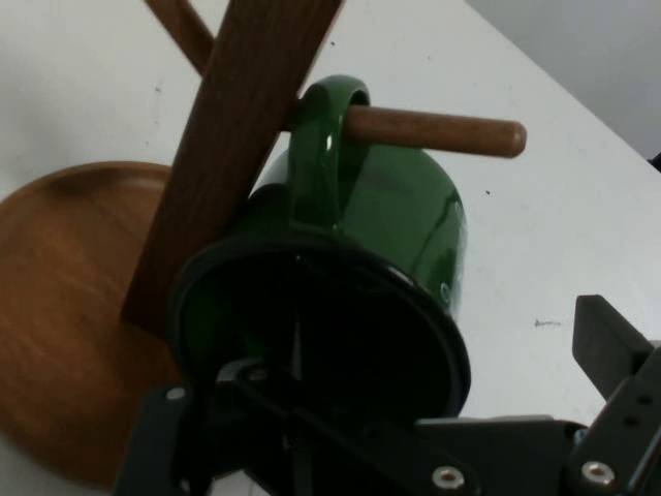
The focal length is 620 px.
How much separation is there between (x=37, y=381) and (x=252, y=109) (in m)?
0.133

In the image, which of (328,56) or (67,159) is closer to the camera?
(67,159)

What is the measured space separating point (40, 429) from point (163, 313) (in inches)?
2.19

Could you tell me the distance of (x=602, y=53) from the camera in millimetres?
886

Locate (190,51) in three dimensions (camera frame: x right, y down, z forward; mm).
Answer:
(-37, -52, 166)

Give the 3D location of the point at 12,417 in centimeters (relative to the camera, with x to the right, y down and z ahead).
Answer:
(-10.7, 5.8, 21.3)

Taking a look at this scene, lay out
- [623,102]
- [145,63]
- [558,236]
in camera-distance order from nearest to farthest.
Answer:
[145,63] → [558,236] → [623,102]

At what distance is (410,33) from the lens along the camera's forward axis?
50.6cm

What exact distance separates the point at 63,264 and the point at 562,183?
37.0cm

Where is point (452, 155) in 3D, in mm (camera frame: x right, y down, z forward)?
(85, -65, 439)

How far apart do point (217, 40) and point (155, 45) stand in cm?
22.6

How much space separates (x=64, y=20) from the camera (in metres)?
0.334

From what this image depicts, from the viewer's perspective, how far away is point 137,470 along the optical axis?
0.343 ft

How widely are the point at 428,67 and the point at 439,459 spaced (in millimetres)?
432

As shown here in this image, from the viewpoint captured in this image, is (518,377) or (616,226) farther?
(616,226)

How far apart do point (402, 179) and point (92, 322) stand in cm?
13.4

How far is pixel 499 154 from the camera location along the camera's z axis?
156 mm

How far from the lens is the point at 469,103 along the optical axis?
48.7 cm

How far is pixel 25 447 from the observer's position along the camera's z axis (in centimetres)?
21.1

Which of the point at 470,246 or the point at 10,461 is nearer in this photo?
the point at 10,461

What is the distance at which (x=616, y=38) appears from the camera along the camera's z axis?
0.867m

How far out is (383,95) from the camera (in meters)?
0.444

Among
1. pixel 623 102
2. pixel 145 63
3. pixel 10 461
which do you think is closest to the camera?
pixel 10 461
